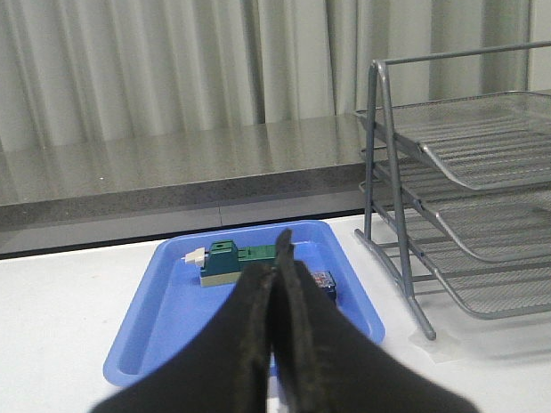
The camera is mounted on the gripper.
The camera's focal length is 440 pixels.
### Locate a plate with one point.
I can't find the plate in this picture.

### What is the depth value of the blue tray at pixel (158, 326)?
It's roughly 49.0 centimeters from the lens.

